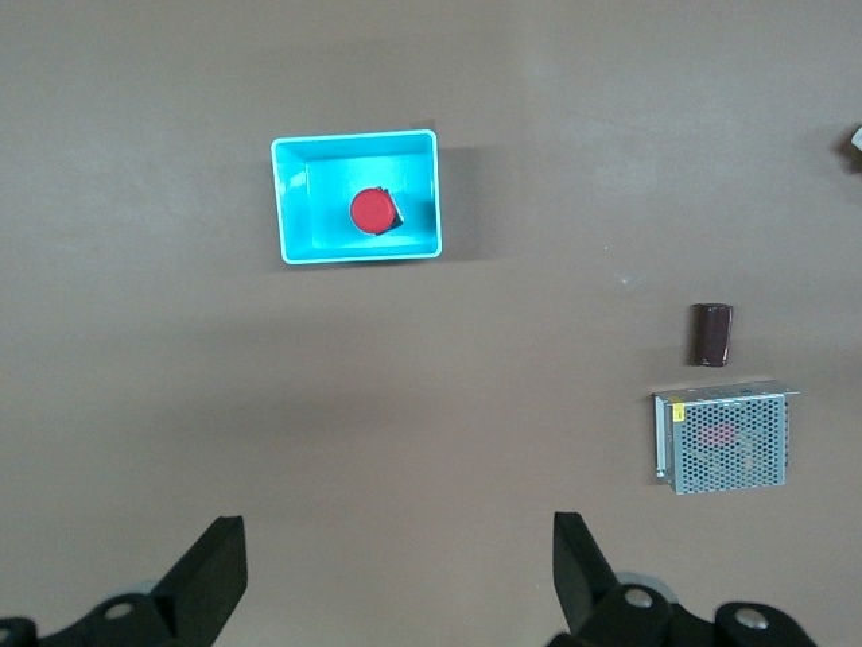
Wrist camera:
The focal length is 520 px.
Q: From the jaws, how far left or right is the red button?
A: Left: 44 millimetres
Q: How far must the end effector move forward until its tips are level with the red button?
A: 294 millimetres
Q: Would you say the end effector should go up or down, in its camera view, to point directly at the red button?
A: Up
